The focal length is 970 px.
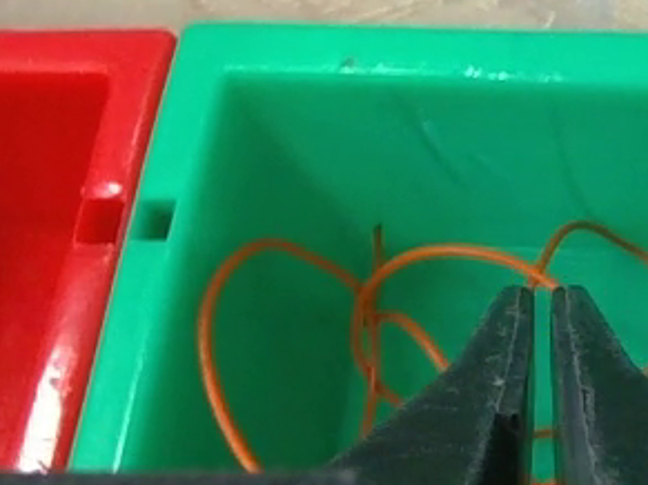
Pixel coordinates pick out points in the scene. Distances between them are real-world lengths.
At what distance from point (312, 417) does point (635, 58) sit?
0.096 meters

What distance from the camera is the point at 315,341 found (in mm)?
193

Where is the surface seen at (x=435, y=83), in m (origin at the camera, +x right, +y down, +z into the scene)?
(0.017, -0.024, 0.148)

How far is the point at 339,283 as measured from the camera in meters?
0.200

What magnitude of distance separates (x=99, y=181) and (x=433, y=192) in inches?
2.27

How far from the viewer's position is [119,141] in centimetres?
16.4

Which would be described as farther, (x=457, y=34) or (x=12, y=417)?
(x=12, y=417)

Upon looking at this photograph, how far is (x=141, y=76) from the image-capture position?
167 mm

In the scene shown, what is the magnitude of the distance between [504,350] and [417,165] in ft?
0.215

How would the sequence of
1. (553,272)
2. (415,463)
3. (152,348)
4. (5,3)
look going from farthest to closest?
(5,3)
(553,272)
(152,348)
(415,463)

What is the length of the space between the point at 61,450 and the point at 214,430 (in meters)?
0.022

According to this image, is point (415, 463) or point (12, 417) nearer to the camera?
point (415, 463)

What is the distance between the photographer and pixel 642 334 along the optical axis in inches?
7.61

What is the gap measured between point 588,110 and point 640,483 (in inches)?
3.25

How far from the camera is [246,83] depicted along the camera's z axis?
6.28 inches

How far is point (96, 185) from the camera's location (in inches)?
6.38

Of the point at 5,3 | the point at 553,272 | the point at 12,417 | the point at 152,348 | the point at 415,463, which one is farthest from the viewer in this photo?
the point at 5,3

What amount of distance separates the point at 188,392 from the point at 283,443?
0.036 meters

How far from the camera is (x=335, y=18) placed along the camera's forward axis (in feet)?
0.838

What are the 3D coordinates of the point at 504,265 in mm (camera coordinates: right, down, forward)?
(39, 5, 205)

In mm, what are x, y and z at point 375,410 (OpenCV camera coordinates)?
(12, 35, 208)

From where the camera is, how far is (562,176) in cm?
16.5

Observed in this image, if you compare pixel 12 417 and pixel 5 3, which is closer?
pixel 12 417
